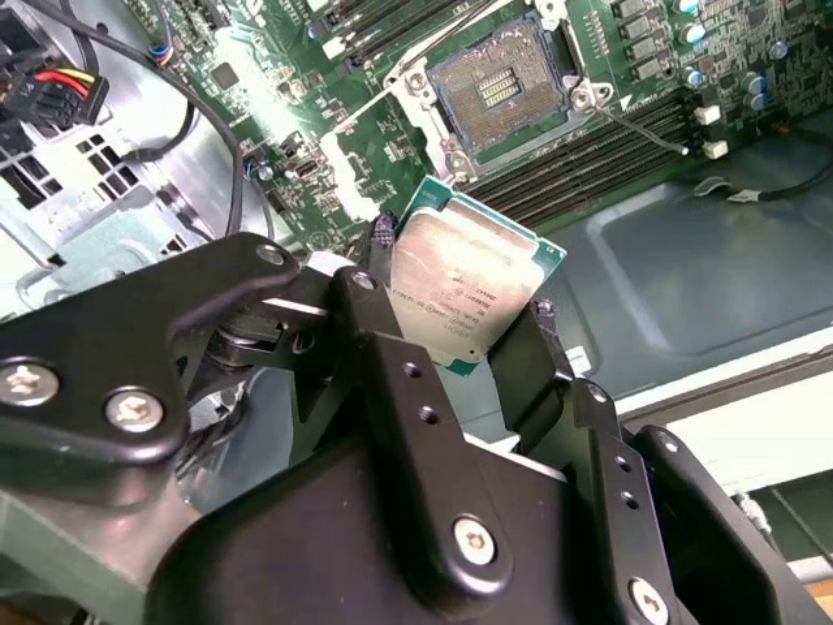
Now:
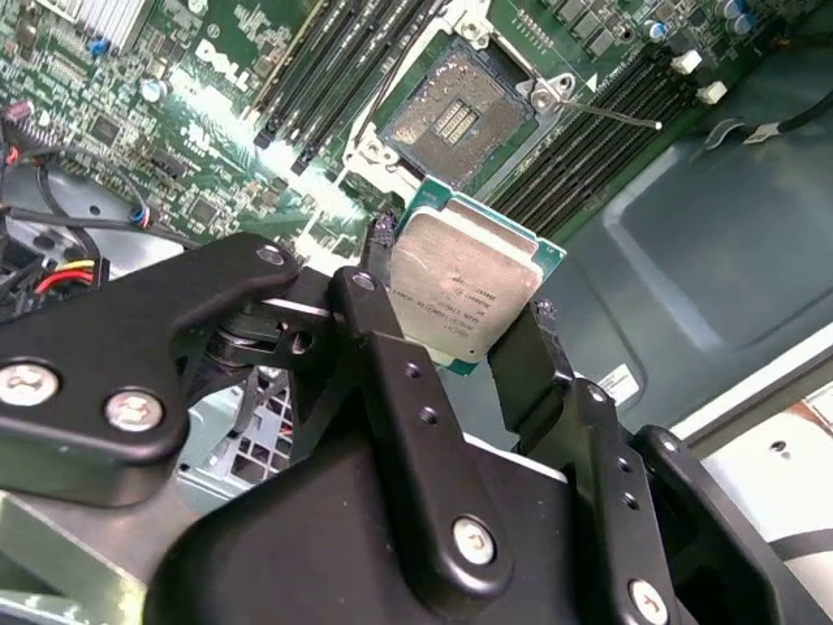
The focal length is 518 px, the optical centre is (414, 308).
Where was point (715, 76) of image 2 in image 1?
[723, 135]
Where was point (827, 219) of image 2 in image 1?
[779, 276]
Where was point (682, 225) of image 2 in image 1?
[657, 250]
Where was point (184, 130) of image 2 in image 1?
out of view
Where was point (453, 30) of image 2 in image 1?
[532, 2]
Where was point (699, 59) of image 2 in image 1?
[718, 116]
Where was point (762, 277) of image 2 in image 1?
[717, 306]
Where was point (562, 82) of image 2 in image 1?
[602, 90]
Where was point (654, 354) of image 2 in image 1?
[610, 344]
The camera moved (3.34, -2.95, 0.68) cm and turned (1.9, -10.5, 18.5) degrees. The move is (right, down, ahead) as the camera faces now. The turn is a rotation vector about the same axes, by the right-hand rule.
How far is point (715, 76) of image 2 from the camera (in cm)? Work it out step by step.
In image 1: (723, 135)
Lens distortion: small
Corrected for the turn = (723, 135) rotated by (-1.9, 10.5, -18.5) degrees = (780, 18)
Parallax in x = 780 - 715 = 65 px
Pixels from centre = 780 - 414 = 366 px
Depth = (focal length * move right - pixels from centre * move ahead) / parallax = (518 * 3.34 - 366 * 0.68) / 65 = (1730.12 - 248.88) / 65 = 1481.24 / 65 = 22.8 cm
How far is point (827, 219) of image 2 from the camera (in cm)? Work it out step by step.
In image 1: (779, 276)
Lens distortion: small
Corrected for the turn = (779, 276) rotated by (-1.9, 10.5, -18.5) degrees = (906, 140)
Parallax in x = 906 - 827 = 79 px
Pixels from centre = 906 - 414 = 492 px
Depth = (focal length * move right - pixels from centre * move ahead) / parallax = (518 * 3.34 - 492 * 0.68) / 79 = (1730.12 - 334.56) / 79 = 1395.56 / 79 = 17.7 cm
